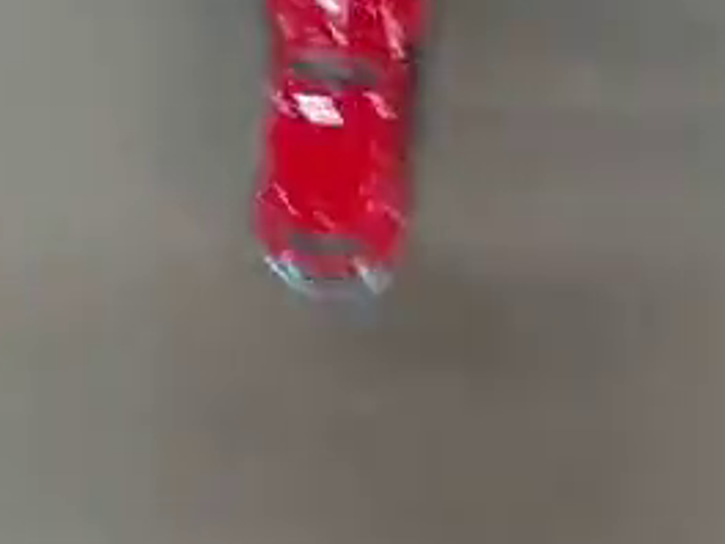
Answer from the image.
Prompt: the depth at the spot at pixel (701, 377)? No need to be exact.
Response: 0.37 metres.

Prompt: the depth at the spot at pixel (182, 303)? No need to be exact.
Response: 0.38 metres.

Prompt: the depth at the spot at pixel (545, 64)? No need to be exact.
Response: 0.33 metres.

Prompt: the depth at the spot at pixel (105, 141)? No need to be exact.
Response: 0.36 metres.

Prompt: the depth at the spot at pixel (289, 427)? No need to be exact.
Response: 0.39 metres.

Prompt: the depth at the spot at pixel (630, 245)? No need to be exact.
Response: 0.35 metres.

